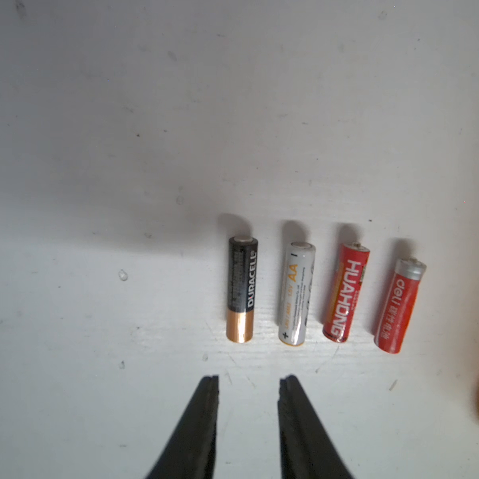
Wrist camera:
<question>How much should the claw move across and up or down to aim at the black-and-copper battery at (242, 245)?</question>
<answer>0.4 cm left, 3.0 cm up.</answer>
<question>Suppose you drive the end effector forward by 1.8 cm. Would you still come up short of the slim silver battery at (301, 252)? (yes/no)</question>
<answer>Yes.</answer>
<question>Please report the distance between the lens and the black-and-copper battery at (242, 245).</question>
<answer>12.0 cm.</answer>
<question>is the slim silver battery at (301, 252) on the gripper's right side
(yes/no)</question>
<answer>Yes.</answer>
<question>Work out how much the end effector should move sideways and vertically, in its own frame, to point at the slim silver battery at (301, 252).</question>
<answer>2.3 cm right, 2.6 cm up.</answer>
